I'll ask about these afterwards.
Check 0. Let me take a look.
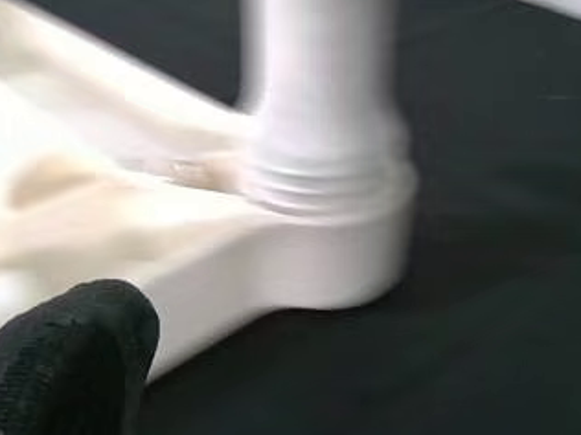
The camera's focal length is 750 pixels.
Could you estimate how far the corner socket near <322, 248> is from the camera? 0.220 m.
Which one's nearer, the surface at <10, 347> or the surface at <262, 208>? The surface at <10, 347>.
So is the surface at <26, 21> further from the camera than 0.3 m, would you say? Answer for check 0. Yes.
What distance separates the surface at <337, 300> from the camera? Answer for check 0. 0.226 m.
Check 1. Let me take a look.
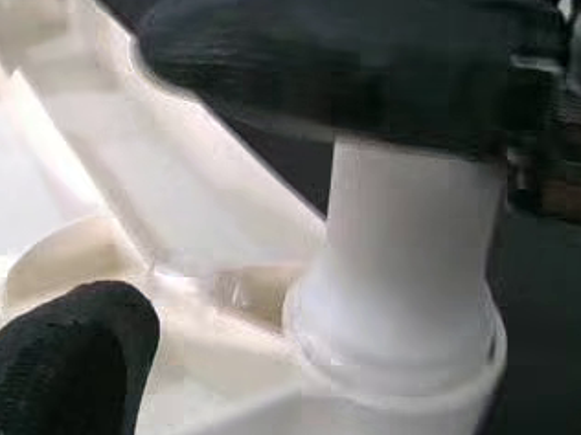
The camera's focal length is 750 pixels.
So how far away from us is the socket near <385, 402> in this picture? 0.160 m.
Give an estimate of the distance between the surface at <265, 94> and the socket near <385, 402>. 0.083 m.
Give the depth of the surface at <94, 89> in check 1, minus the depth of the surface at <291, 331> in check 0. 0.074 m.
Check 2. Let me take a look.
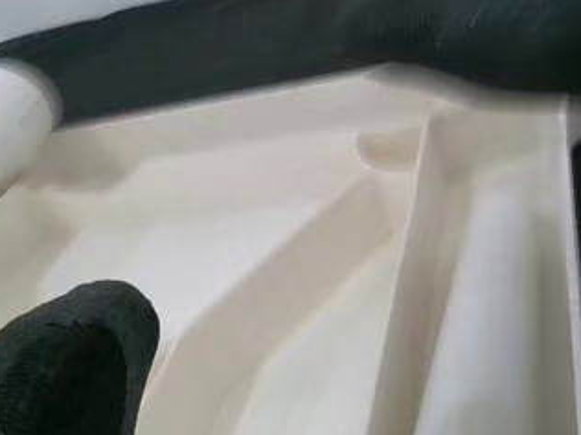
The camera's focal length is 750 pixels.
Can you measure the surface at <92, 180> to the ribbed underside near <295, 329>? 0.159 m.
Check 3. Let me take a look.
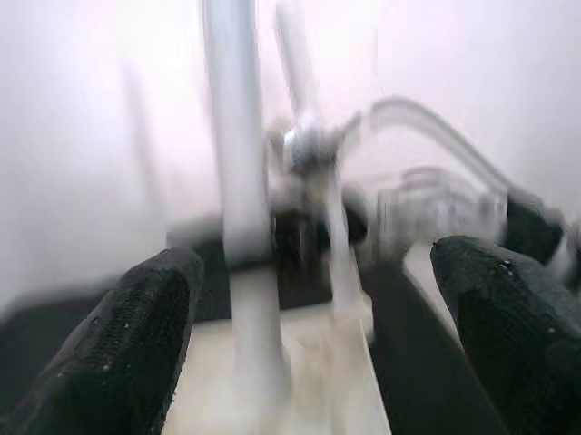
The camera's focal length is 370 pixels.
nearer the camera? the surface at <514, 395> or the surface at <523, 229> The surface at <514, 395>.
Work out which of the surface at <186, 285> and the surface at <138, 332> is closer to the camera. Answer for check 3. The surface at <138, 332>.
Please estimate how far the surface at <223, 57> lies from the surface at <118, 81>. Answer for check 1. 0.208 m.
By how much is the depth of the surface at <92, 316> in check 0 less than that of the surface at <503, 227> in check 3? 0.250 m.
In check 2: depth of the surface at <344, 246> 0.255 m.
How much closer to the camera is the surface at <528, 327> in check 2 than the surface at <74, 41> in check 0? 0.155 m.
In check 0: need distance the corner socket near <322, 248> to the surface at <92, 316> 0.140 m.
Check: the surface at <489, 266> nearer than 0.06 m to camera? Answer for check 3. No.
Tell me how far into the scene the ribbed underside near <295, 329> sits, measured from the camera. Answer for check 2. 0.230 m.
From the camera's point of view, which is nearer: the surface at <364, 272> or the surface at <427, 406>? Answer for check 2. The surface at <427, 406>.
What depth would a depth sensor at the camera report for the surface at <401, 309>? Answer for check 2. 0.214 m.
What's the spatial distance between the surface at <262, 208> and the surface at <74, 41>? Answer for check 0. 0.165 m.
